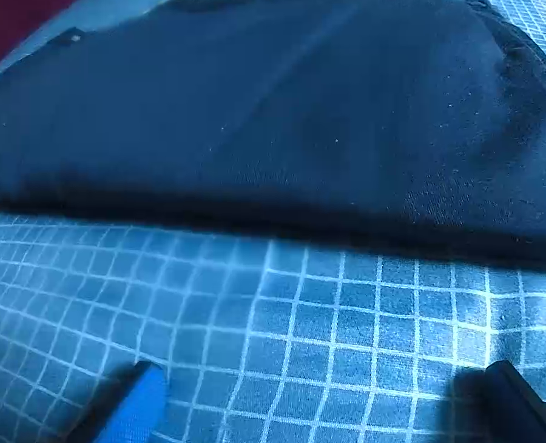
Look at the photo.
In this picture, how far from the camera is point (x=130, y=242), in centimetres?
16.0cm

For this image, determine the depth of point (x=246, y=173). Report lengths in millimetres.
145mm

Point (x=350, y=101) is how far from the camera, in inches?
6.1in

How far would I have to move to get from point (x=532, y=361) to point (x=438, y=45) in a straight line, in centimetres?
16.0cm

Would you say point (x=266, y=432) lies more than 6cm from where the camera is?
Yes

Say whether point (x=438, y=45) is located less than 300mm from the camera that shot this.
Yes

